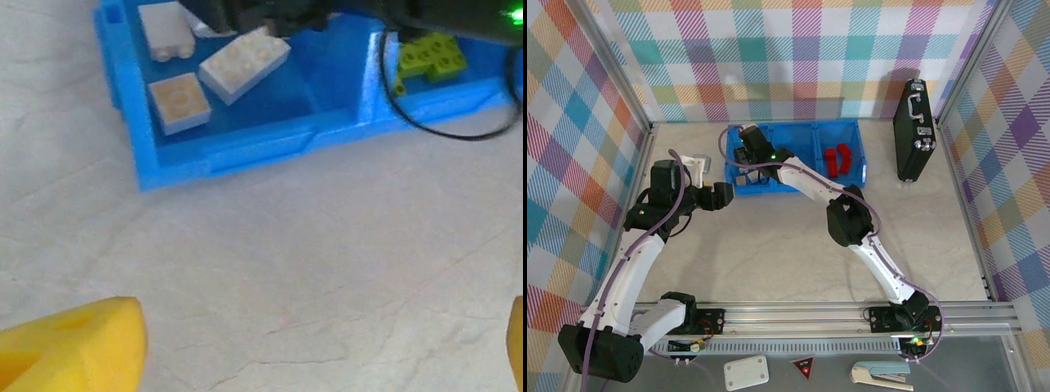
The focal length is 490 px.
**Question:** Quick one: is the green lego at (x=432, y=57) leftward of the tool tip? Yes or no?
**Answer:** No

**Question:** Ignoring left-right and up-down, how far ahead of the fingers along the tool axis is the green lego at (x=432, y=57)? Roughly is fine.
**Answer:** 33 cm

